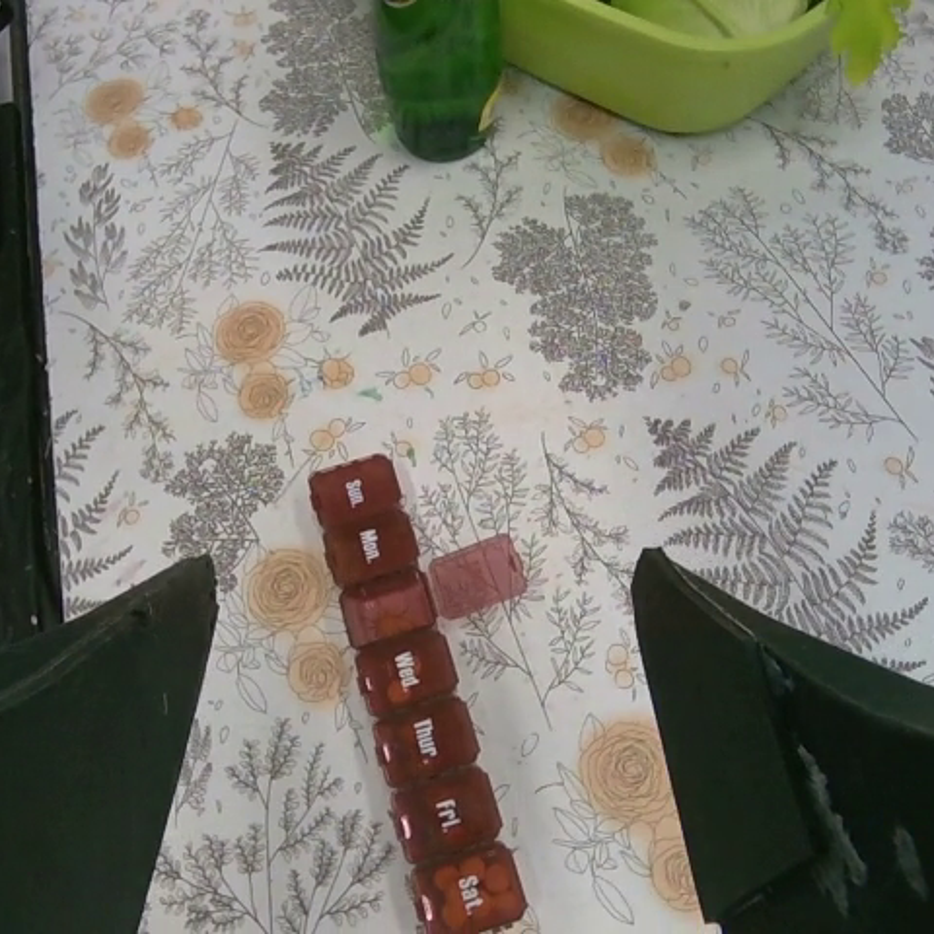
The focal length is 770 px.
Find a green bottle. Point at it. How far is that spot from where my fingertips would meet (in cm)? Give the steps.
Where the fingertips would meet: at (425, 574), depth ≈ 14.9 cm
Green bottle: at (438, 47), depth ≈ 38.3 cm
Forward = object depth - fingertip depth = 38.3 - 14.9 = 23.4 cm
Right of the fingertips ≈ 0.4 cm
Down from the fingertips ≈ -23.5 cm
Total distance = √(forward² + right² + down²) = √(23.4² + 0.4² + (-23.5)²) = 33.2 cm
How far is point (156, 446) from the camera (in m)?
0.39
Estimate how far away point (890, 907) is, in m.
0.07
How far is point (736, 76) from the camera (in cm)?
38.4
